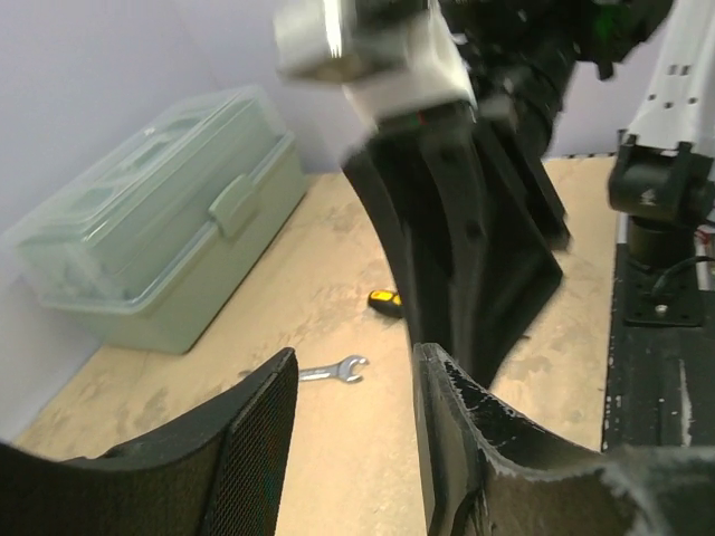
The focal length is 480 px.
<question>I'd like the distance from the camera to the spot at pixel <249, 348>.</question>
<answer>63.9 cm</answer>
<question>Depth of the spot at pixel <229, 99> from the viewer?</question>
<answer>76.9 cm</answer>
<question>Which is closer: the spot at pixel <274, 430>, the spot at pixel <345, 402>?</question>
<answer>the spot at pixel <274, 430></answer>
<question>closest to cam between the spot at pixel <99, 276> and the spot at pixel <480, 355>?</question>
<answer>the spot at pixel <480, 355></answer>
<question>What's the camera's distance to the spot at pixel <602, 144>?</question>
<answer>74.5 cm</answer>
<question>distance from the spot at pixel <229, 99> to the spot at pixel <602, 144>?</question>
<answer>59.8 cm</answer>
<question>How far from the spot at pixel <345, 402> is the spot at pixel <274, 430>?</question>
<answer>43.3 cm</answer>
